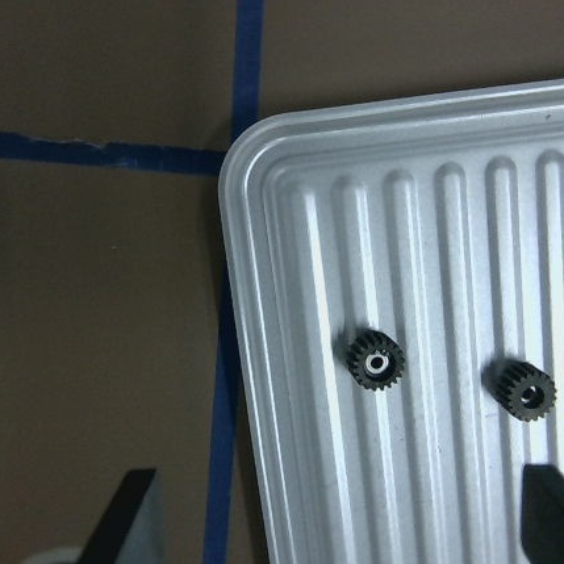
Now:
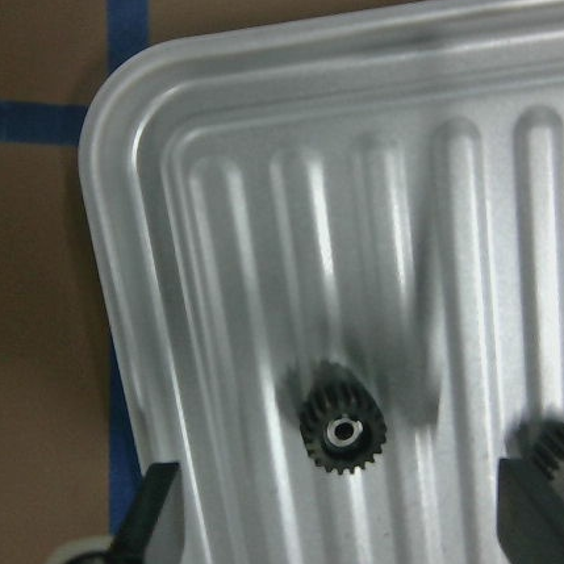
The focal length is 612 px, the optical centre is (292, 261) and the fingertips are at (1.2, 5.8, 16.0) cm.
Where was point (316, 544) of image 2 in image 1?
[354, 446]
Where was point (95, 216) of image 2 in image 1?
[225, 221]
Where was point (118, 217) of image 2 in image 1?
[237, 221]
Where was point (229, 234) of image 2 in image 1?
[304, 234]
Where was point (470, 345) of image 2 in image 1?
[457, 308]
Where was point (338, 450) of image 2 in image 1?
[373, 375]
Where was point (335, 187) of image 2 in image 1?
[373, 204]
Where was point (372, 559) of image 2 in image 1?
[392, 457]
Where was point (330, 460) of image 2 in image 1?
[368, 381]
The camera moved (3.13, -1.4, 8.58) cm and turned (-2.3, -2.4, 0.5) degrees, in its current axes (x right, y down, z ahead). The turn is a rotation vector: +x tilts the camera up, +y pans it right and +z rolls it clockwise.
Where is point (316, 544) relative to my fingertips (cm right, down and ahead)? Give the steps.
Same point in image 1: (354, 446)
Lens distortion: small
Corrected for the turn = (354, 446) rotated by (2.3, 2.4, -0.5) degrees = (381, 420)
Disparity in y = 420 - 544 = -124 px
Pixels from centre = 420 - 261 = 159 px
Depth = (focal length * move down - pixels from centre * move ahead) / disparity = (612 * (-1.4) - 159 * 8.58) / (-124) = (-856.8 - 1364.22) / (-124) = -2221.02 / (-124) = 17.9 cm
Right of the camera = (x - centre x) * depth / focal length = (316 - 292) * 17.9 / 612 = 0.7 cm
Down from the camera = (y - centre y) * depth / focal length = (544 - 261) * 17.9 / 612 = 8.3 cm
From the fingertips = (right, down, depth) - fingertips = (0.7, 8.3, 17.9) - (1.2, 5.8, 16.0) = (-0.5, 2.5, 1.9) cm
Between the fingers? no
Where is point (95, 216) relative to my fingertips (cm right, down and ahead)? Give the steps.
Same point in image 1: (225, 221)
Lens distortion: small
Corrected for the turn = (225, 221) rotated by (2.3, 2.4, -0.5) degrees = (250, 197)
Disparity in x = 250 - 95 = 155 px
Pixels from centre = 250 - 292 = -42 px
Depth = (focal length * move right - pixels from centre * move ahead) / disparity = (612 * 3.13 - (-42) * 8.58) / 155 = (1915.56 - (-360.36)) / 155 = 2275.92 / 155 = 14.7 cm
Right of the camera = (x - centre x) * depth / focal length = (95 - 292) * 14.7 / 612 = -4.7 cm
Down from the camera = (y - centre y) * depth / focal length = (216 - 261) * 14.7 / 612 = -1.1 cm
From the fingertips = (right, down, depth) - fingertips = (-4.7, -1.1, 14.7) - (1.2, 5.8, 16.0) = (-5.9, -6.9, -1.3) cm
Between the fingers? no
